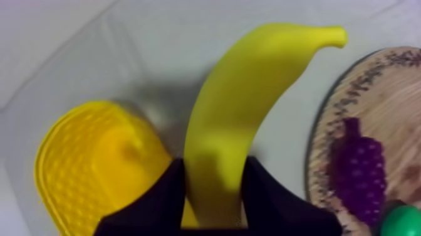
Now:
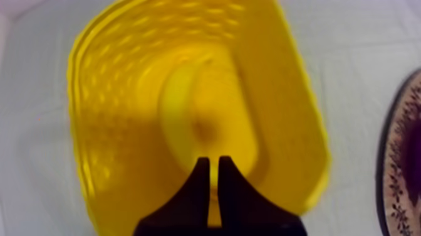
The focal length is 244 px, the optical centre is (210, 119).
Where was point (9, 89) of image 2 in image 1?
[13, 177]
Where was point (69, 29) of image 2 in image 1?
[35, 124]
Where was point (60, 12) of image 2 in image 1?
[23, 109]
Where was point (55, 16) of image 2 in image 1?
[21, 112]
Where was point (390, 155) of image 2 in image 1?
[317, 187]
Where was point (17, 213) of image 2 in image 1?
out of view
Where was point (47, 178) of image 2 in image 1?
out of view
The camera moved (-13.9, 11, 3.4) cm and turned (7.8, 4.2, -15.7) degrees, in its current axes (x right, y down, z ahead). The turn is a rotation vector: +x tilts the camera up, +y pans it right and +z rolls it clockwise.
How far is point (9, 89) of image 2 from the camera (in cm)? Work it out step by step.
Same point in image 1: (13, 177)
Lens distortion: too large to triangulate
Depth ≈ 33.2 cm
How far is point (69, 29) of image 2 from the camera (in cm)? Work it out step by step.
Same point in image 1: (35, 124)
Lens distortion: too large to triangulate
Depth ≈ 32.9 cm
